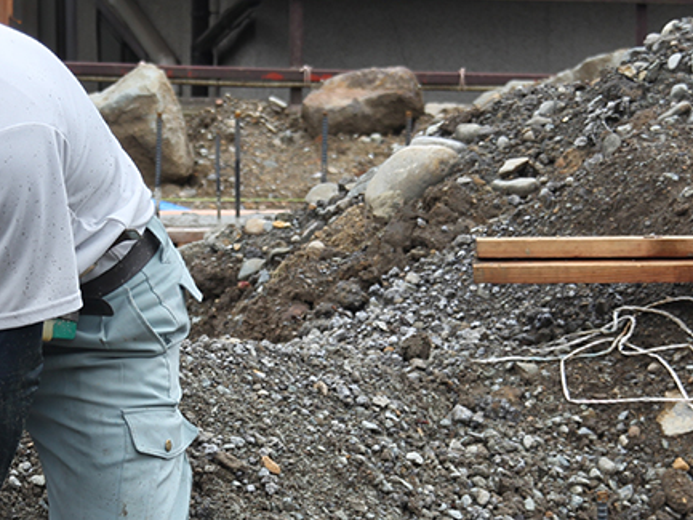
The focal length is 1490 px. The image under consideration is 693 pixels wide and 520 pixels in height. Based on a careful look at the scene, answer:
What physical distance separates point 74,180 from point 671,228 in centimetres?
285

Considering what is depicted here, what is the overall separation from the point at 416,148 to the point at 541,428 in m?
1.99

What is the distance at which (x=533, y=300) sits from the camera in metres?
5.24

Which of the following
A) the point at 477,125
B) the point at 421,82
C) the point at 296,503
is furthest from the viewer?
the point at 421,82

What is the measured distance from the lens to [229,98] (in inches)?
369

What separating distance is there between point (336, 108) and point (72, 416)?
6221mm

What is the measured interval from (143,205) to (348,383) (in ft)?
5.86

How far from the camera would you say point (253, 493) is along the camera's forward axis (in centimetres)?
395

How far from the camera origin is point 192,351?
4517 mm

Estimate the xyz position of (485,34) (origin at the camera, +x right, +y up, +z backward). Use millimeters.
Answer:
(940, 1525, -10354)

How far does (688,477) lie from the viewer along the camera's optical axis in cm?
447

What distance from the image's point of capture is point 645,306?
4.97 metres

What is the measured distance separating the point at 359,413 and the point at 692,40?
2.76 m

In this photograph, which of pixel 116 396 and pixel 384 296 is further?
pixel 384 296

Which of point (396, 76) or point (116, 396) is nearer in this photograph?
point (116, 396)

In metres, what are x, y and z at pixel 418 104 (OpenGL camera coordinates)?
(0.43, 0.93, -9.12)

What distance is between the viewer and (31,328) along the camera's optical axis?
261 centimetres

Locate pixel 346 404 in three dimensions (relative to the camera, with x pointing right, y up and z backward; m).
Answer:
(0.00, -0.44, -4.52)

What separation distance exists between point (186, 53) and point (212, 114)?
6.47 ft

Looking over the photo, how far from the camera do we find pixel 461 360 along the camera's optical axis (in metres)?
4.98

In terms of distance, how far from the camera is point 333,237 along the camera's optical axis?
6125mm

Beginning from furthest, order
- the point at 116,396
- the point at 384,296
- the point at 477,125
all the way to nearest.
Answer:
the point at 477,125 → the point at 384,296 → the point at 116,396

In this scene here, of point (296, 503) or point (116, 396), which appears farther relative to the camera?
point (296, 503)
